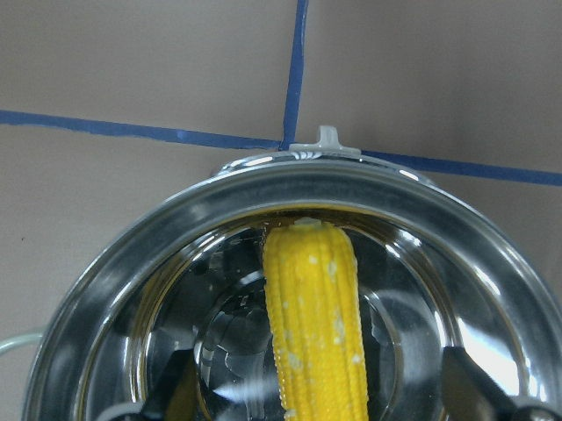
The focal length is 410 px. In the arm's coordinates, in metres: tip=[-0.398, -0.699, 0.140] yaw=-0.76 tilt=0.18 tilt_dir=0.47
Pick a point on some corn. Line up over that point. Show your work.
Corn: pixel (309, 259)
Going straight down, the gripper lands at: (304, 333)
Offset right in the picture ~ 0.002 m
Offset up in the picture ~ 0.037 m
Picture right, in the arm's axes = (cos(yaw), sin(yaw)) = (cos(-0.76), sin(-0.76)) = (0.725, -0.689)
Picture up, in the arm's axes = (-sin(yaw), cos(yaw)) = (0.689, 0.725)
Move = offset right * picture right + offset up * picture up = 0.002 * (0.725, -0.689) + 0.037 * (0.689, 0.725) = (0.027, 0.025) m
New position = tip + move = (-0.398, -0.699) + (0.027, 0.025) = (-0.371, -0.674) m
Distance to move = sqrt(0.027**2 + 0.025**2) = 0.037 m
Lined up already (within 0.02 m)? 0.037 >= 0.02, so no
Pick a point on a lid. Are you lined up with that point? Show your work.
Lid: pixel (89, 361)
Going straight down, the gripper lands at: (304, 333)
Offset right in the picture ~ -0.095 m
Offset up in the picture ~ -0.003 m
Picture right, in the arm's axes = (cos(yaw), sin(yaw)) = (cos(-0.76), sin(-0.76)) = (0.725, -0.689)
Picture up, in the arm's axes = (-sin(yaw), cos(yaw)) = (0.689, 0.725)
Move = offset right * picture right + offset up * picture up = -0.095 * (0.725, -0.689) + (-0.003) * (0.689, 0.725) = (-0.071, 0.063) m
New position = tip + move = (-0.398, -0.699) + (-0.071, 0.063) = (-0.469, -0.636) m
Distance to move = sqrt((-0.071)**2 + 0.063**2) = 0.095 m
Lined up (within 0.02 m)? 0.095 >= 0.02, so no
